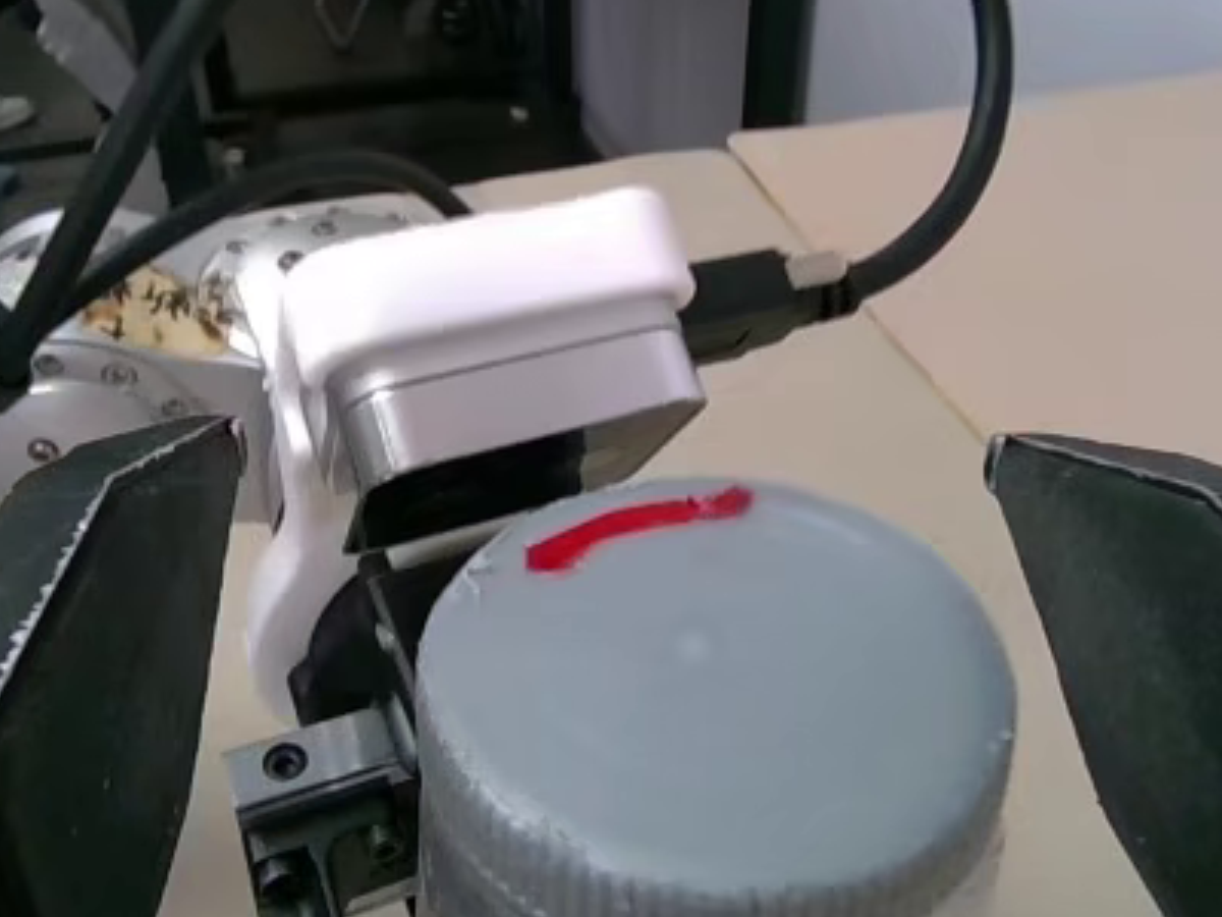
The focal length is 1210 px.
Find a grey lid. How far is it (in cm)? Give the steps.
Position in the image: (713, 744)
Edges: (420, 727), (1012, 727)
Size in the image = 1012 - 420 = 592 px
Real size: about 4.5 cm
Depth = focal length * real size / size in the image = 1210 * 4.5 / 592 = 9.2 cm
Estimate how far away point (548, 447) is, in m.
0.130
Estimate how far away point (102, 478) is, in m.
0.078
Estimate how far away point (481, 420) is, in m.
0.125
